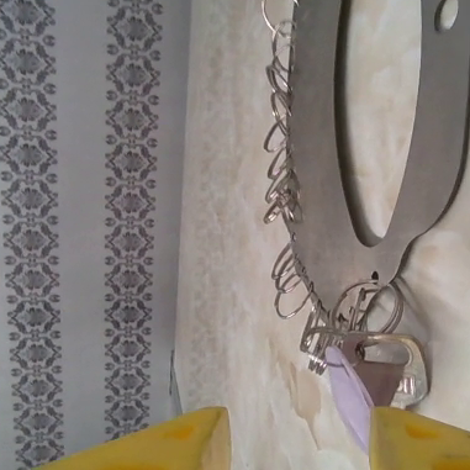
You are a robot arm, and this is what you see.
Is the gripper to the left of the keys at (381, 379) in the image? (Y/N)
Y
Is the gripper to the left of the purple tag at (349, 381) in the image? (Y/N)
Y
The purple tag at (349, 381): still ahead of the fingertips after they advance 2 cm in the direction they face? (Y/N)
Y
